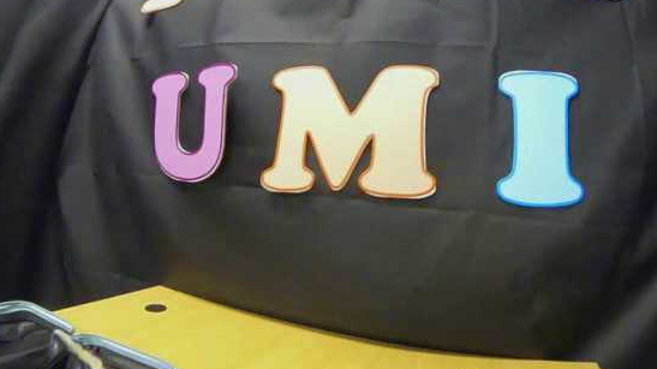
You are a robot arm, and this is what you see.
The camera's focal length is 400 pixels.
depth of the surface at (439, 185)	712 millimeters
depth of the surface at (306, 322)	777 millimeters
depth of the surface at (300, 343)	689 millimeters
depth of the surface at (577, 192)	619 millimeters
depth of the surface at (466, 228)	687 millimeters
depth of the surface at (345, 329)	749 millimeters
